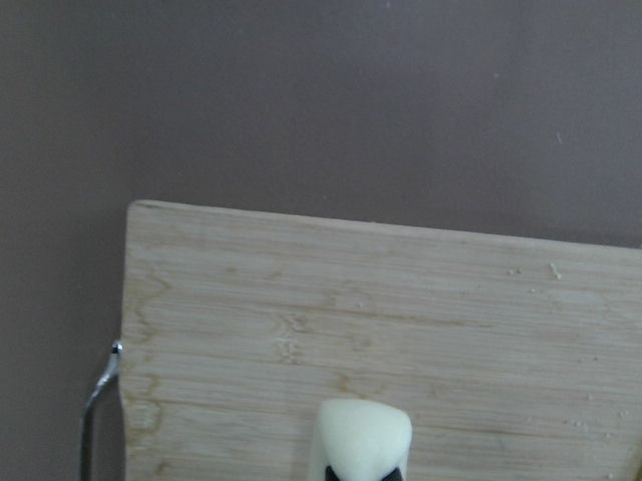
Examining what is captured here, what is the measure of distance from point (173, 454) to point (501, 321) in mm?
157

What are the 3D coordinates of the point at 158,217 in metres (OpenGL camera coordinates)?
(-0.070, 0.009, -0.198)

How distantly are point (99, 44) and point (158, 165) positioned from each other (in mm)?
59

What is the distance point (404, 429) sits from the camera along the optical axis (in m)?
0.180

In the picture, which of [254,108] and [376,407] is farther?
[254,108]

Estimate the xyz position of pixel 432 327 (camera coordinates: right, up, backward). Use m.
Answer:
(0.049, -0.039, -0.204)

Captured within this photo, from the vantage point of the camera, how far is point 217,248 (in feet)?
0.653

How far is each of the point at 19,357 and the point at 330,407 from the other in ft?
0.490

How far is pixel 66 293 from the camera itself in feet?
0.708

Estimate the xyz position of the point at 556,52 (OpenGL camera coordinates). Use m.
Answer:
(0.107, 0.085, -0.212)

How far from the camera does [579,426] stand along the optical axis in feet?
0.688

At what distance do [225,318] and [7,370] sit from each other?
11.2 cm

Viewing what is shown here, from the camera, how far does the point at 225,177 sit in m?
0.213

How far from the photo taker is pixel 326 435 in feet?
0.558

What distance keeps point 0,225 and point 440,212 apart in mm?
204

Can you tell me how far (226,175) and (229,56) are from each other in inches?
2.10

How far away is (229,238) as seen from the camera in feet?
0.652

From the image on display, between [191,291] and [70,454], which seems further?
[70,454]

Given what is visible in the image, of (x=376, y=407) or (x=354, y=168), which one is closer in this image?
(x=376, y=407)

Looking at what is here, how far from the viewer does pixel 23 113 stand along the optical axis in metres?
0.209

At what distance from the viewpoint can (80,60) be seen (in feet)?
0.681
